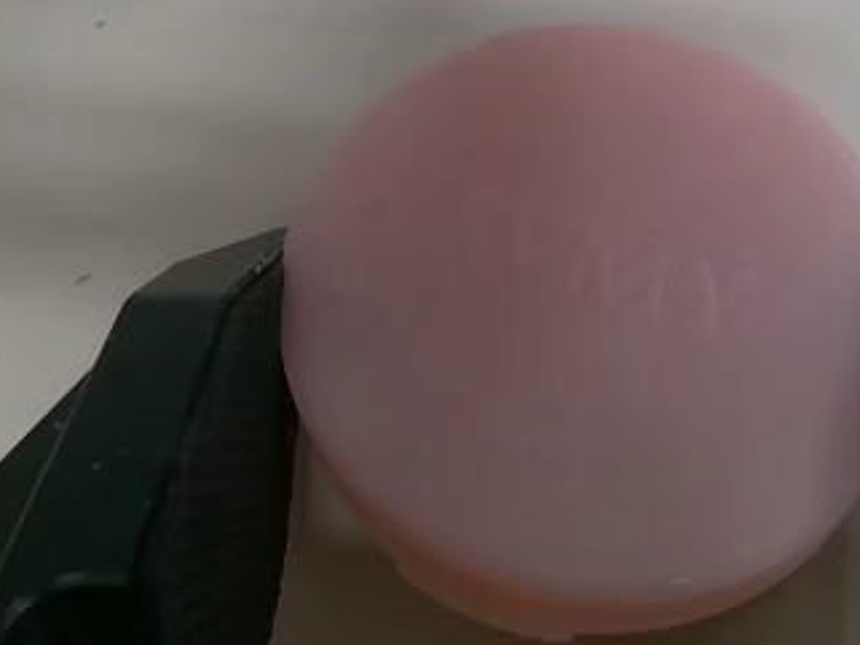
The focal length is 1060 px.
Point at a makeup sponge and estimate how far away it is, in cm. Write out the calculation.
Pixel: (596, 330)
Edge pixels: (461, 54), (737, 604)
Apparent size = √((737 − 461)² + (604 − 54)²) = 615 px
Real size ≈ 4.7 cm
Distance from the camera = focal length × real size / apparent size = 1060 × 4.7 / 615 = 8.1 cm
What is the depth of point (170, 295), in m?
0.075
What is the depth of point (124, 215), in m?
0.111
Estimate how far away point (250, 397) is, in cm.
7.6
